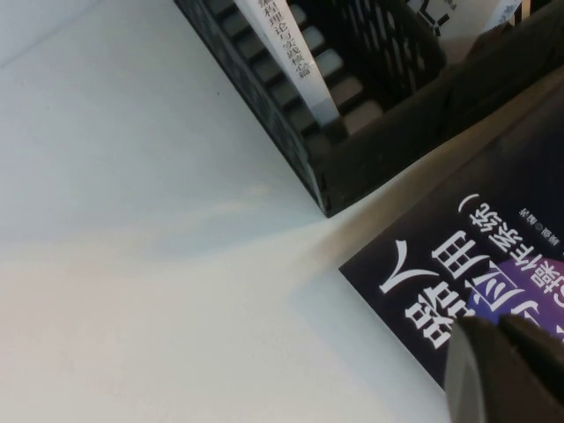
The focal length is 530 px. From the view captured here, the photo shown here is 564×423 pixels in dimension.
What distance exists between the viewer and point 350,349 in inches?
13.25

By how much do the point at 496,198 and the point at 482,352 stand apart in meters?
0.246

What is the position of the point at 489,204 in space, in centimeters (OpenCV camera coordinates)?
(12.5, -0.9, 31.7)

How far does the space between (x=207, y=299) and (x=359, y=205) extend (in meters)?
0.122

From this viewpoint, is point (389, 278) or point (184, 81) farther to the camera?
point (184, 81)

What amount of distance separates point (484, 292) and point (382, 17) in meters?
0.175

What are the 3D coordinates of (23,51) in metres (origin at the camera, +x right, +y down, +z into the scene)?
(-0.202, -0.134, 0.426)

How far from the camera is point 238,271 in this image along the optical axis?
36.3 cm

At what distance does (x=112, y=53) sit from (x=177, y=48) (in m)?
0.054

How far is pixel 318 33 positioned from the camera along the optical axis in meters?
0.407

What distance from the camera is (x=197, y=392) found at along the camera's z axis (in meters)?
0.342

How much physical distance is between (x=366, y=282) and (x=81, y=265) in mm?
203

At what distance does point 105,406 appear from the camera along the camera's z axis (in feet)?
1.139

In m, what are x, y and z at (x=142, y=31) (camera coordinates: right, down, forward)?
(-0.111, -0.154, 0.437)

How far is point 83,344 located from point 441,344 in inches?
9.17

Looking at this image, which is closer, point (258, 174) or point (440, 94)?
point (440, 94)

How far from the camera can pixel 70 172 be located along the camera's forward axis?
16.01 inches

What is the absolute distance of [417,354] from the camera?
0.301 meters

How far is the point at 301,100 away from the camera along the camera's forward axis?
0.971 feet

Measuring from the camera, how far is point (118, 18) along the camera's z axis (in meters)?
0.442

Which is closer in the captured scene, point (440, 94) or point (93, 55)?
point (440, 94)
